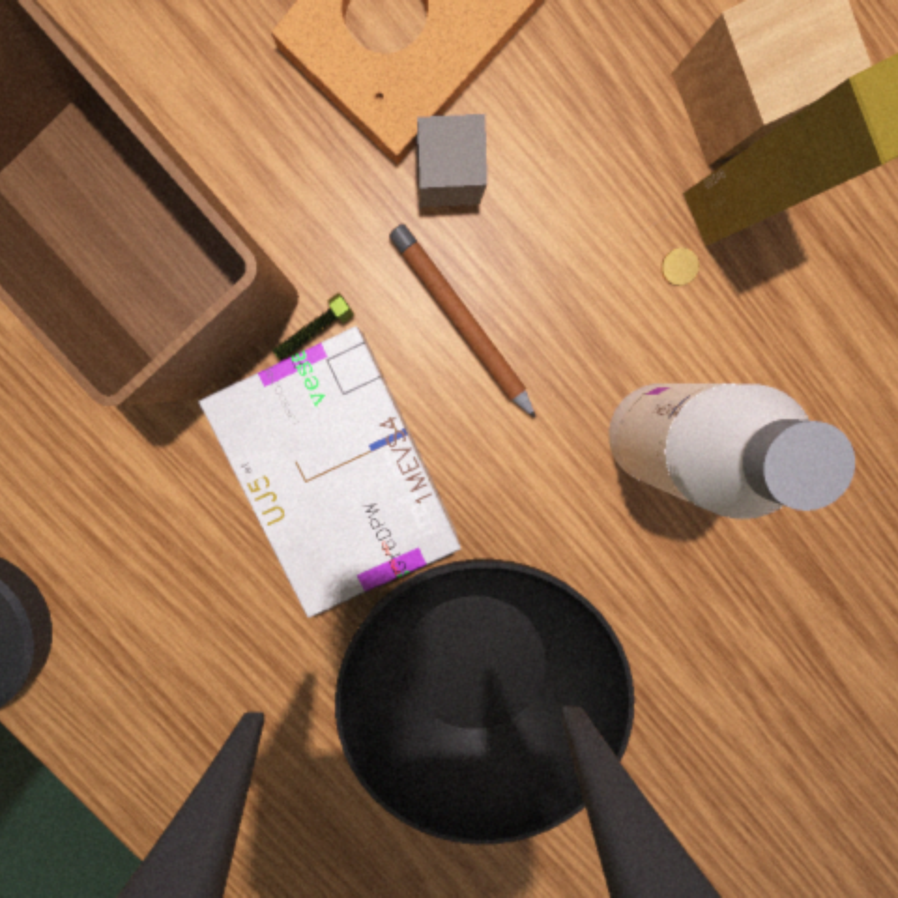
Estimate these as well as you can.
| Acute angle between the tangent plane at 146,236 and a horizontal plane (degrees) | 0 |
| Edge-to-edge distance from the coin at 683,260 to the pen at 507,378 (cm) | 9.1 |
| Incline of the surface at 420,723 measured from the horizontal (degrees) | 38 |
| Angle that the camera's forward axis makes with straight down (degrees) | 7 |
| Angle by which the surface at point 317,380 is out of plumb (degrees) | 90 |
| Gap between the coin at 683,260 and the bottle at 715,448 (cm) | 5.1 |
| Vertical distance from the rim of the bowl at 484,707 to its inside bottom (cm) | 4.4 |
